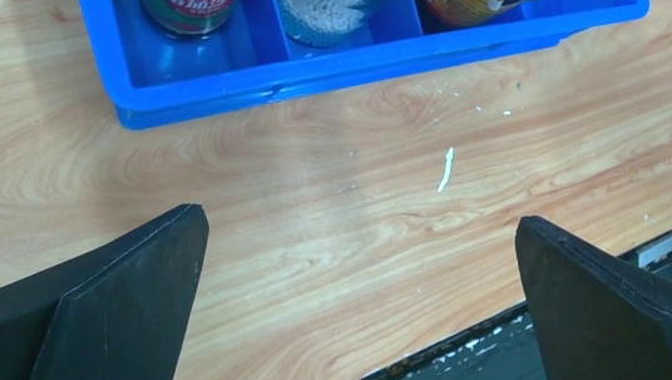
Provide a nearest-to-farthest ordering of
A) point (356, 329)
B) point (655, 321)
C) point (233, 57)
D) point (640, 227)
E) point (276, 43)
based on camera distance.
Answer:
point (655, 321) → point (276, 43) → point (233, 57) → point (356, 329) → point (640, 227)

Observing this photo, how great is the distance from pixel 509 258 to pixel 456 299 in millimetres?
53

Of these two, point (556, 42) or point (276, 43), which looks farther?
point (556, 42)

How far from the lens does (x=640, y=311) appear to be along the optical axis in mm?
80

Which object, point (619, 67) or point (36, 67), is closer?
point (36, 67)

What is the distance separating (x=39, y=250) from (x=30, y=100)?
0.261ft

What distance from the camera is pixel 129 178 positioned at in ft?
1.013

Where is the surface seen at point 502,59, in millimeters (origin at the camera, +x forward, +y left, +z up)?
(407, -129, 101)

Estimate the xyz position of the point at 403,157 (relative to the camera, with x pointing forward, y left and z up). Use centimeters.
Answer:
(37.1, -4.6, 2.3)

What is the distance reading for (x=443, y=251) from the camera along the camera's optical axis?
378mm

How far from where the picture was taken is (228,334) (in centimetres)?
32.4

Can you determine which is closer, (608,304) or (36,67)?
(608,304)

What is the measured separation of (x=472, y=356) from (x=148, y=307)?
1.025 ft

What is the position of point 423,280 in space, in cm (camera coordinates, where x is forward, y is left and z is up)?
(37.2, -6.0, -6.1)

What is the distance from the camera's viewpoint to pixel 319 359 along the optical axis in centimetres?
34.2

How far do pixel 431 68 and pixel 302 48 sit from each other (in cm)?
9.5

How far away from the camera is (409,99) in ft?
1.230

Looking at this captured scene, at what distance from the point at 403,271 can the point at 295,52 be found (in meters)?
0.161

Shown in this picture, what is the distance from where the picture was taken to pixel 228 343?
32.4 centimetres

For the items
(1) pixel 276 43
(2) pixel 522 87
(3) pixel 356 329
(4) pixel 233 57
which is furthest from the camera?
(2) pixel 522 87

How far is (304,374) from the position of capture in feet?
1.111

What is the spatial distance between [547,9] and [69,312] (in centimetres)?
41.7

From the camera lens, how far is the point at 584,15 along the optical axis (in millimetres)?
326
